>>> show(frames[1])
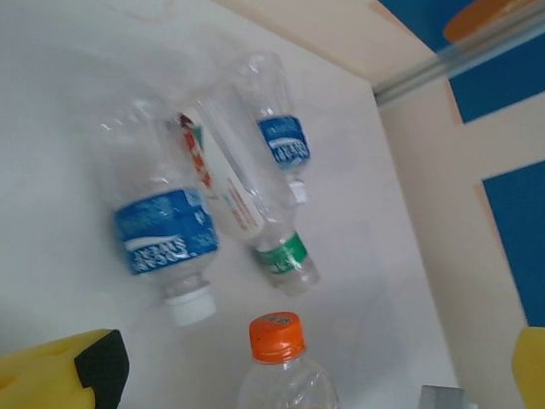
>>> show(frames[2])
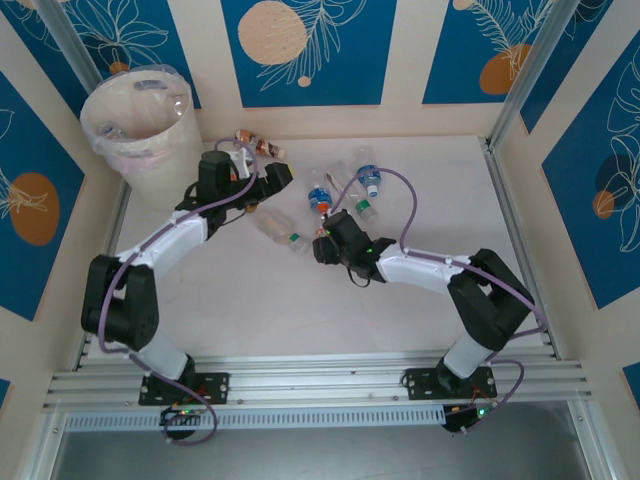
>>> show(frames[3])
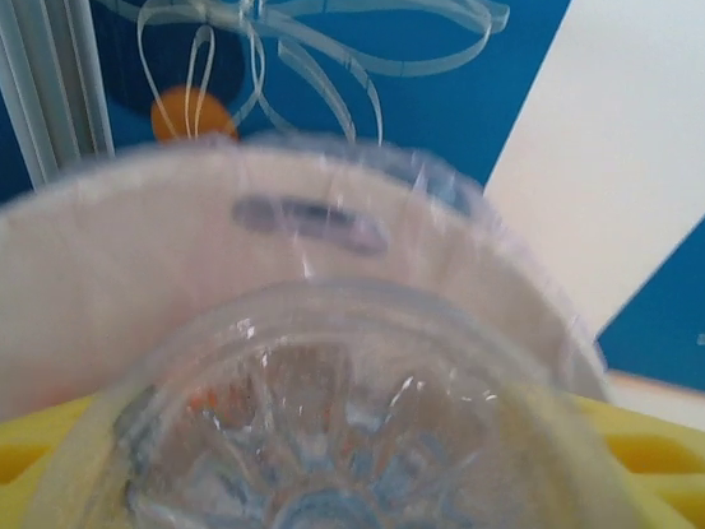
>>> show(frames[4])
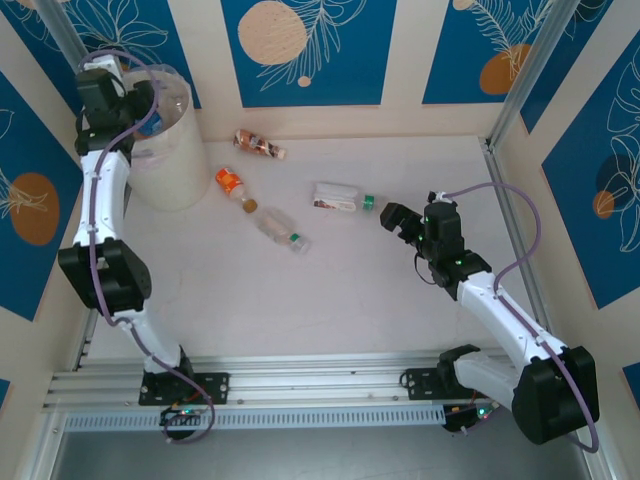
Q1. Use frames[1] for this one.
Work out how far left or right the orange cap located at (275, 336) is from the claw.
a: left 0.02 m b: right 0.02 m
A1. a

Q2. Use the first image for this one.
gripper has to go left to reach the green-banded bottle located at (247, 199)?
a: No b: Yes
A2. b

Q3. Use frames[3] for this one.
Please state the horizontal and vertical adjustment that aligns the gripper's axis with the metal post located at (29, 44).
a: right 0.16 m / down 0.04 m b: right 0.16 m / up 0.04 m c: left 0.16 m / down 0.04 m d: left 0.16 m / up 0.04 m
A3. d

